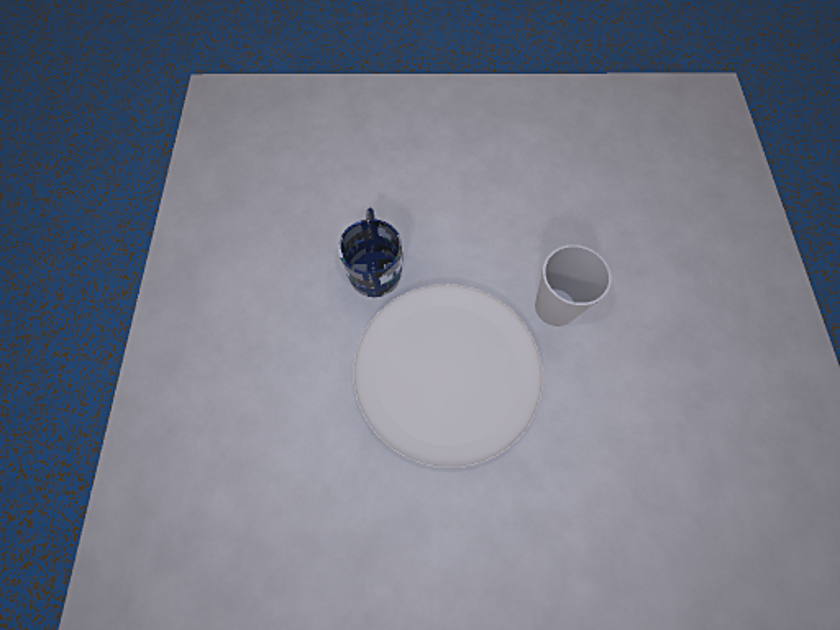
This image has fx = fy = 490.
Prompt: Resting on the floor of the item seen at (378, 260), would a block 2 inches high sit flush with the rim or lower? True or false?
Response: True

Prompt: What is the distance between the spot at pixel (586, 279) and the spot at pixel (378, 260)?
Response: 12 inches

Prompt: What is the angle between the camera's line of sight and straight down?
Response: 23 degrees

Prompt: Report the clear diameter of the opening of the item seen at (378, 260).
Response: 3 inches

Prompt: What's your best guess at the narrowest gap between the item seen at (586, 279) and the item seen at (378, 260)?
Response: 8 inches

